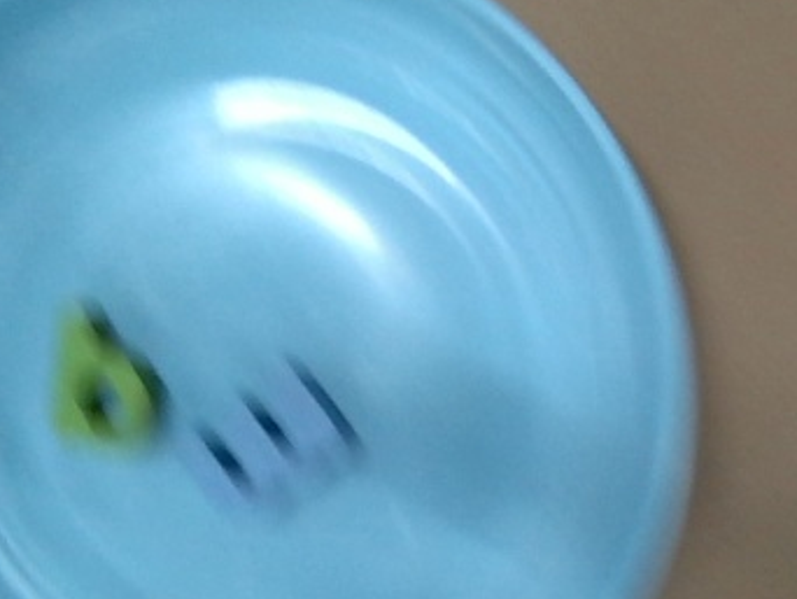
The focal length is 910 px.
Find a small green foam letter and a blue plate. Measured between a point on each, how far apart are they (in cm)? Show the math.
Small green foam letter: pixel (108, 397), depth ≈ 21.5 cm
Blue plate: pixel (238, 318), depth ≈ 21.3 cm
Offset across the image ≈ 3.7 cm
Depth offset = 21.5 - 21.3 = 0.2 cm
Distance = √(offset across the image² + depth offset²) = √(3.7² + 0.2²) = 3.7 cm
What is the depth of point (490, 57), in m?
0.185
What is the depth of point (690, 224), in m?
0.206
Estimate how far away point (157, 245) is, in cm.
21.2
